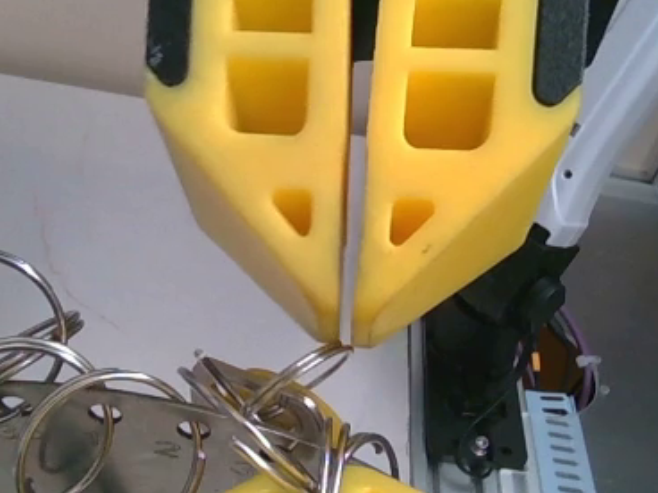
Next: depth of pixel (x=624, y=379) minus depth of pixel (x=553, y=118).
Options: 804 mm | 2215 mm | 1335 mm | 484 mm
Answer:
484 mm
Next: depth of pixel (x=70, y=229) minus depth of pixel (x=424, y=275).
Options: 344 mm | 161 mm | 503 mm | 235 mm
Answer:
503 mm
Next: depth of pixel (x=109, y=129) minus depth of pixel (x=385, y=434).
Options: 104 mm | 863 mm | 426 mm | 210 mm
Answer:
210 mm
